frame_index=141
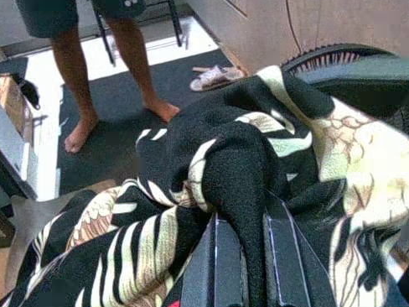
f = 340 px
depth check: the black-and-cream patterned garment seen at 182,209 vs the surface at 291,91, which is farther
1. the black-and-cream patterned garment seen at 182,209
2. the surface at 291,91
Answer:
2.
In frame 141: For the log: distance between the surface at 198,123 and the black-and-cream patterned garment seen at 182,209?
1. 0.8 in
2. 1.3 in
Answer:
2.
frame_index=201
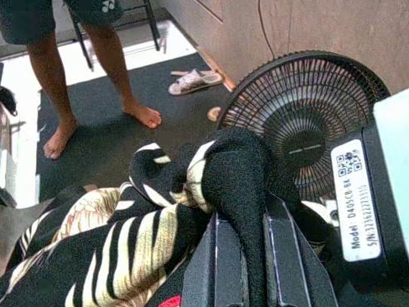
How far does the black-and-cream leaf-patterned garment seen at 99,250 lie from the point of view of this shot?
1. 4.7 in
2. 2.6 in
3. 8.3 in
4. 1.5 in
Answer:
1.
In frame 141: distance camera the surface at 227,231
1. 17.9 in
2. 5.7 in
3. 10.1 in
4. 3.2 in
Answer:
4.
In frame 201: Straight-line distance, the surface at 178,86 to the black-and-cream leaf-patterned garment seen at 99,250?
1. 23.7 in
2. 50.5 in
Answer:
2.
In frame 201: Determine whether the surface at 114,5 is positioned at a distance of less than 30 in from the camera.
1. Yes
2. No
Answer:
2.
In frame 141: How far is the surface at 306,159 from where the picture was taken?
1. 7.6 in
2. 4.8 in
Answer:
2.
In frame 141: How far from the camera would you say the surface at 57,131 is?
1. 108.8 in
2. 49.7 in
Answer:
2.
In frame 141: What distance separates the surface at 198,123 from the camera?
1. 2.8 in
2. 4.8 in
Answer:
2.
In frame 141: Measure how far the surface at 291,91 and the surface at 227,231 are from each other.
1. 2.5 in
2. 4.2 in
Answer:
1.
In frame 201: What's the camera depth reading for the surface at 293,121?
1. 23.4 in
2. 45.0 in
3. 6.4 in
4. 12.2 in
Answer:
1.
